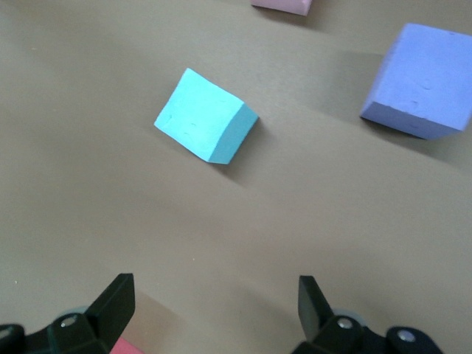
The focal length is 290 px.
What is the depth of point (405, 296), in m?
0.259
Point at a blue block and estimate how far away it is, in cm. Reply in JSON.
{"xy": [206, 116], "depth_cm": 24.6}
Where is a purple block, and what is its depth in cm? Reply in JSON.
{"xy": [421, 82], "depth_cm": 20.0}
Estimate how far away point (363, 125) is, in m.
0.268
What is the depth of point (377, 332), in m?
0.266
